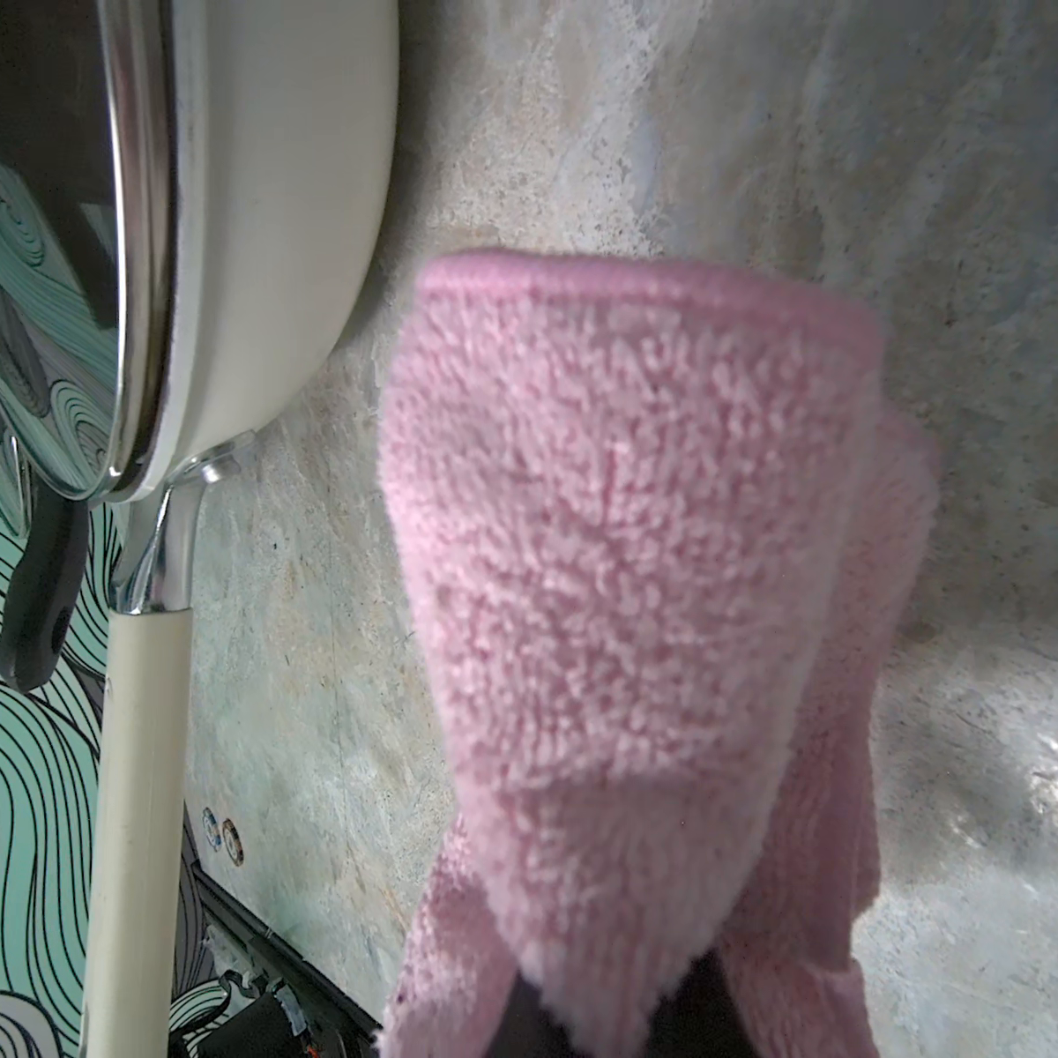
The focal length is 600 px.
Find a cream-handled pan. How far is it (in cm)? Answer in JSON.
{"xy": [138, 156], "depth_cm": 12.2}
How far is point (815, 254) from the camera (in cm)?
13.2
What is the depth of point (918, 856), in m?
0.14
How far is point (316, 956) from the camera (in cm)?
44.4
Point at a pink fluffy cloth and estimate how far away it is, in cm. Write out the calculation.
Location: (661, 475)
Endpoints: (656, 1006), (658, 263)
Size in the image = √((658 − 656)² + (1006 − 263)²) = 743 px
Actual size ≈ 7.2 cm
Distance from the camera = focal length × actual size ÷ size in the image = 600 × 7.2 ÷ 743 = 5.8 cm
